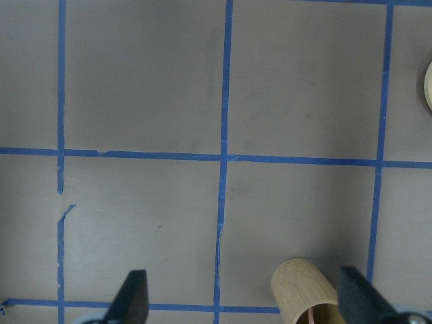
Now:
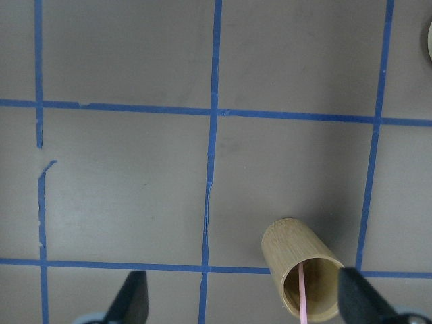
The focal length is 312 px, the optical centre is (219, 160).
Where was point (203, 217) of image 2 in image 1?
[214, 258]
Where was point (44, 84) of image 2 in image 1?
[65, 134]
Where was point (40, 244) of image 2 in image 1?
[59, 286]
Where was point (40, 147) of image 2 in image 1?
[61, 192]
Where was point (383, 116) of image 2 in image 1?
[384, 159]
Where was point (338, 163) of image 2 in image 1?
[343, 205]
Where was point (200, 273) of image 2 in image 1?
[212, 312]
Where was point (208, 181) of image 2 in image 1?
[219, 223]
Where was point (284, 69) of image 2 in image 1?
[289, 117]
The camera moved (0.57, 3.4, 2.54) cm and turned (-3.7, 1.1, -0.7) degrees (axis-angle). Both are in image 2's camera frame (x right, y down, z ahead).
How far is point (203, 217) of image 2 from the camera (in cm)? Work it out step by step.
Match in image 1: (214, 258)
Lens distortion: small
Corrected for the turn = (214, 258) rotated by (3.7, -1.1, 0.7) degrees = (207, 236)
Parallax in y = 236 - 217 = 19 px
Pixels from centre = 236 - 160 = 76 px
Depth = (focal length × move down - pixels from centre × move ahead) / parallax = (312 × 3.4 - 76 × 2.54) / 19 = (1060.8 - 193.04) / 19 = 867.76 / 19 = 45.7 cm
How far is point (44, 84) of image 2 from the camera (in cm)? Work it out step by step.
Match in image 1: (65, 134)
Lens distortion: small
Corrected for the turn = (65, 134) rotated by (3.7, -1.1, 0.7) degrees = (57, 111)
Parallax in y = 111 - 84 = 27 px
Pixels from centre = 111 - 160 = -49 px
Depth = (focal length × move down - pixels from centre × move ahead) / parallax = (312 × 3.4 - (-49) × 2.54) / 27 = (1060.8 - (-124.46)) / 27 = 1185.26 / 27 = 43.9 cm
